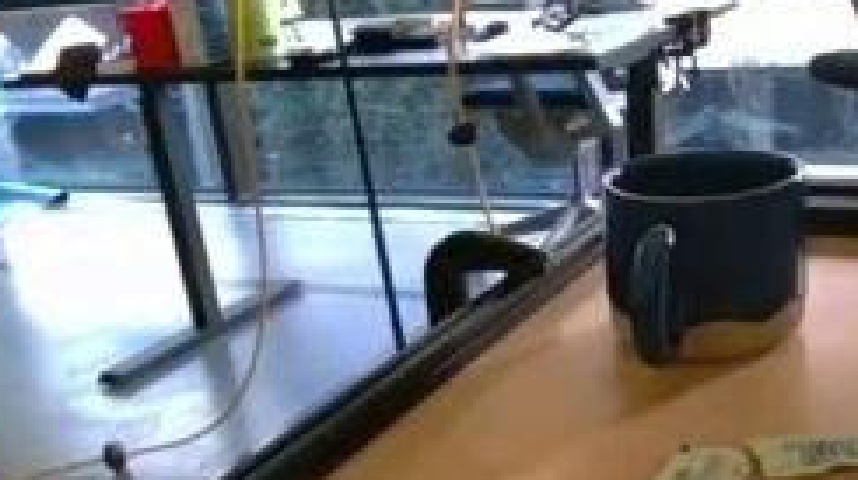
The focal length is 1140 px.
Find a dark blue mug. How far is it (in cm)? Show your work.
Location: (698, 204)
Opposite edges: (607, 259), (803, 259)
Span in the image = 803 - 607 = 196 px
Real span ≈ 10.1 cm
Distance = focal length * real span / span in the image = 1140 * 10.1 / 196 = 58.7 cm
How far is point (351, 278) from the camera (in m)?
3.586
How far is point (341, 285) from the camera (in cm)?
357.6
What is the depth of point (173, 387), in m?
3.031
